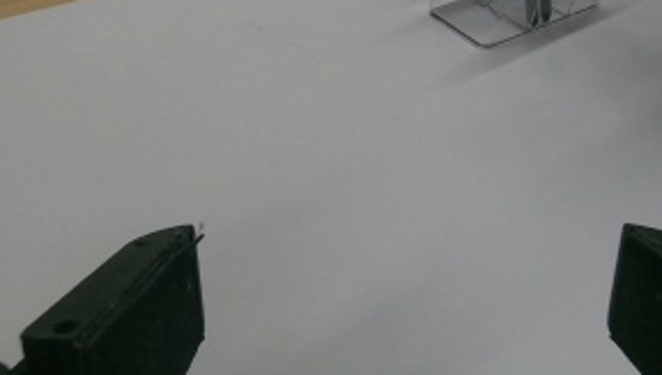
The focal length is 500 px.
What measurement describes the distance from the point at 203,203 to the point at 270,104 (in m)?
0.08

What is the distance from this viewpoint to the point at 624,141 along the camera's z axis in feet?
0.88

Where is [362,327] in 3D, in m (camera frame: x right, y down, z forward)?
(0.012, 0.054, 0.190)

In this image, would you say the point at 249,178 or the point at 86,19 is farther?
the point at 86,19

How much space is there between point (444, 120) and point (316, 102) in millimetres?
73

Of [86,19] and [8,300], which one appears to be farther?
[86,19]

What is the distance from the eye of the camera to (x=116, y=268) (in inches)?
3.14

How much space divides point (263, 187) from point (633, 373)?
0.570 ft

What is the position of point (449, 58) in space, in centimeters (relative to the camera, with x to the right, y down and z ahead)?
(7.6, -8.2, 32.1)

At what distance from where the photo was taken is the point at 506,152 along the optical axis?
26.1 centimetres

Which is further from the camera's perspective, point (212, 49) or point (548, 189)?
point (212, 49)

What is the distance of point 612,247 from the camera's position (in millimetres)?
218

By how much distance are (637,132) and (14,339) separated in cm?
31.6

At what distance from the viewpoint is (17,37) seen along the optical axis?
0.33 metres

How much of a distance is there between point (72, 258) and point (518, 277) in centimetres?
18.8

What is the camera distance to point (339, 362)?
0.18 metres

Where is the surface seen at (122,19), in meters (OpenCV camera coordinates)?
(-0.138, -0.111, 0.344)

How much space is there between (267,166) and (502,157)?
121mm

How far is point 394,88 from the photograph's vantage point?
298 mm

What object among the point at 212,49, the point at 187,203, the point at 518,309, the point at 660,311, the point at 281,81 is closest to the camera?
the point at 660,311

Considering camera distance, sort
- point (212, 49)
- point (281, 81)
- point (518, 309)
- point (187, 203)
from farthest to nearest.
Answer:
point (212, 49) → point (281, 81) → point (187, 203) → point (518, 309)

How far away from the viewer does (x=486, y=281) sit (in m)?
0.20

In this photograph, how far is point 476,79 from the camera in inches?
12.03
